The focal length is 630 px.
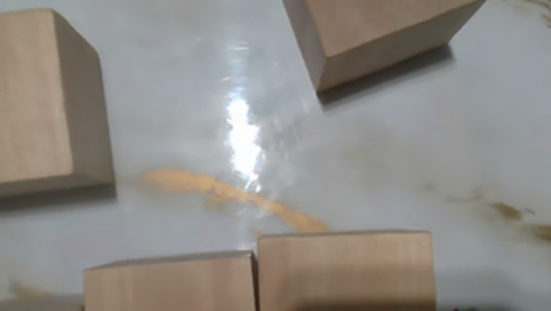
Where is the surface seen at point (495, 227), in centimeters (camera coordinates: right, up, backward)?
(9.3, -3.0, -27.5)

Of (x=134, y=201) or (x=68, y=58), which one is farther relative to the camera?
(x=134, y=201)

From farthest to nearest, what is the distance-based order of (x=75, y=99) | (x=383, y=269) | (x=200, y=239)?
(x=200, y=239), (x=75, y=99), (x=383, y=269)

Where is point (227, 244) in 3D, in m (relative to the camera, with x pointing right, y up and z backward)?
(-0.021, -0.038, -0.273)

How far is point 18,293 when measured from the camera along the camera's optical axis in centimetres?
26.9

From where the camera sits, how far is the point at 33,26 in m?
0.222

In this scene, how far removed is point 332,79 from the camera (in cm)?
26.0

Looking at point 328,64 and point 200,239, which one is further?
point 200,239

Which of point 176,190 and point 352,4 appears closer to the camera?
point 352,4

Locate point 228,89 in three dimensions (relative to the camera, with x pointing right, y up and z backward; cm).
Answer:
(-2.1, 2.9, -28.0)

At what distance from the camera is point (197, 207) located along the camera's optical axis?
275 millimetres

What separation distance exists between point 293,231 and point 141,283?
0.266ft

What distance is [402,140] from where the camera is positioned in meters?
0.278

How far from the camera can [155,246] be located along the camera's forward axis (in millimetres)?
273

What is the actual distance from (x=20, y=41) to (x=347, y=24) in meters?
0.114

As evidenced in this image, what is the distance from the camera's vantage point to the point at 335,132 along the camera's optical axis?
0.912ft

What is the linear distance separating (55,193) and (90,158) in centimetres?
4.3

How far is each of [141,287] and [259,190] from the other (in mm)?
79

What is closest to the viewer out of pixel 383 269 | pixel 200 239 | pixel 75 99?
pixel 383 269

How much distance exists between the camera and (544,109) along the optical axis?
0.280 m

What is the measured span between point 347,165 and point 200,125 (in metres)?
0.067

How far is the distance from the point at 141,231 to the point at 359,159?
100 millimetres

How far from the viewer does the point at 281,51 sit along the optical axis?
0.282 metres
